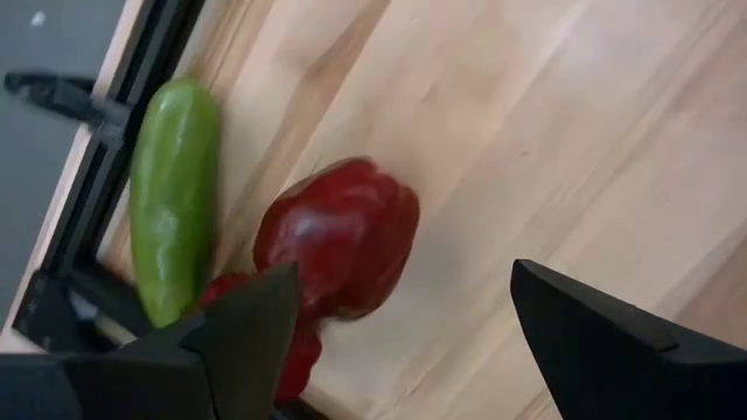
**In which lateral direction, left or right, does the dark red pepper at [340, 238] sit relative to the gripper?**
Left.

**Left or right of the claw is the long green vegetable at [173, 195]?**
Left.

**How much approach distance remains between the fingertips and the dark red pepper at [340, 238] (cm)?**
5.6 centimetres.

